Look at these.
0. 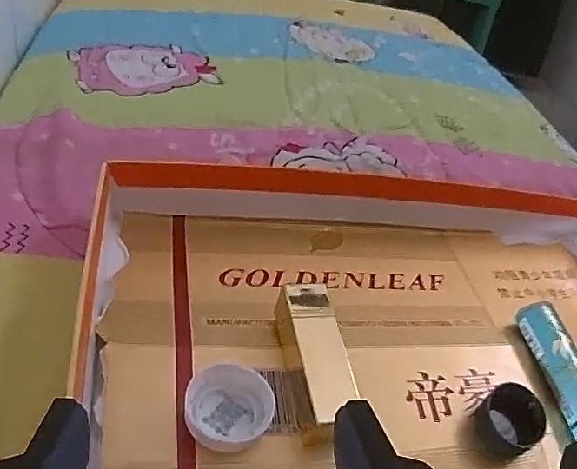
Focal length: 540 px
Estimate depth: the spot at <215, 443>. ~6.6 in
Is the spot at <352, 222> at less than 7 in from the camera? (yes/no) No
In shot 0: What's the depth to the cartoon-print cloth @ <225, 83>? ~15.8 in
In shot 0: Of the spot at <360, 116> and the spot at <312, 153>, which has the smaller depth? The spot at <312, 153>
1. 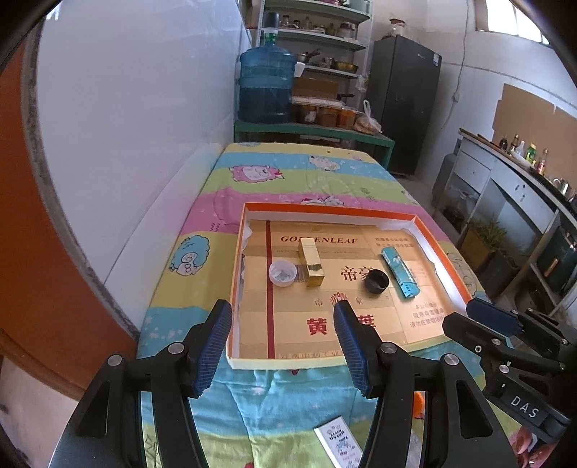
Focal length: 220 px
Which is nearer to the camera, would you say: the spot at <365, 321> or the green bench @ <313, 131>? The spot at <365, 321>
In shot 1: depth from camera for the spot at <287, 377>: ~6.9 in
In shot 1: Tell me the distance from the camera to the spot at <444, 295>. ~10.0 in
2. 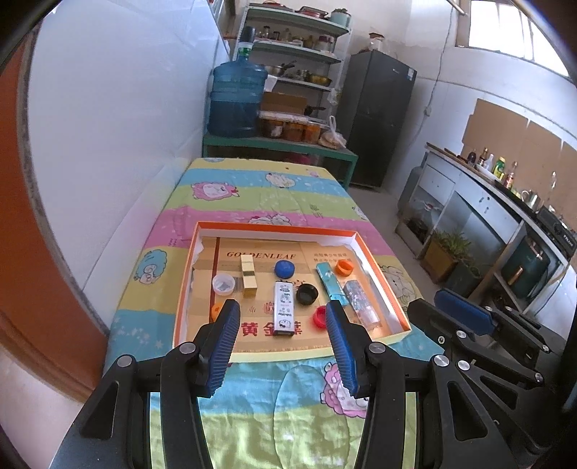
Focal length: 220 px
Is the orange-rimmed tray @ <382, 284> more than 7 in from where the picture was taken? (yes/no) Yes
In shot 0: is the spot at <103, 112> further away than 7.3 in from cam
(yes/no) Yes
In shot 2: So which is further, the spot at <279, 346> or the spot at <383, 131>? The spot at <383, 131>
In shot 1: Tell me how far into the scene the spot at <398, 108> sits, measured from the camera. ~61.6 in
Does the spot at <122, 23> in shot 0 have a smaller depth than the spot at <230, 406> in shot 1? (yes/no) No
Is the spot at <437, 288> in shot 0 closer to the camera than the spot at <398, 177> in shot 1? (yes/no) Yes
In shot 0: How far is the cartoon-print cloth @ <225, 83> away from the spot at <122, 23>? ~6.7 in
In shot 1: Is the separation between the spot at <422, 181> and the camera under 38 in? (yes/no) No
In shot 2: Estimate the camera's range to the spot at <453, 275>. ~42.1 in
